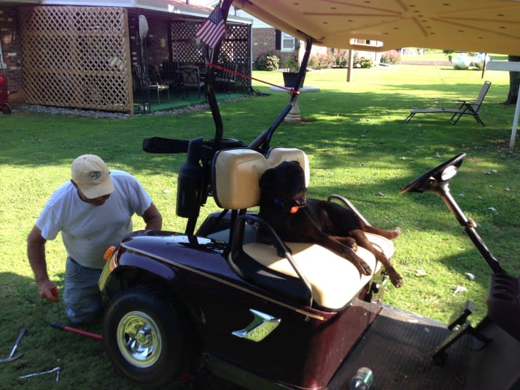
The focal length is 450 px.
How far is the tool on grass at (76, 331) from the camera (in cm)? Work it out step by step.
Endpoints: (50, 323), (102, 337)
Physical size ≈ 35.4 cm
Apparent size = √((102 − 50)² + (337 − 323)²) = 54 px
Depth = focal length × physical size ÷ apparent size = 450 × 35.4 ÷ 54 = 295.0 cm
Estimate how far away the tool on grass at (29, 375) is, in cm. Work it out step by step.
Endpoints: (18, 377), (59, 379)
Physical size ≈ 23.7 cm
Apparent size = √((59 − 18)² + (379 − 377)²) = 41 px
Depth = focal length × physical size ÷ apparent size = 450 × 23.7 ÷ 41 = 260.1 cm
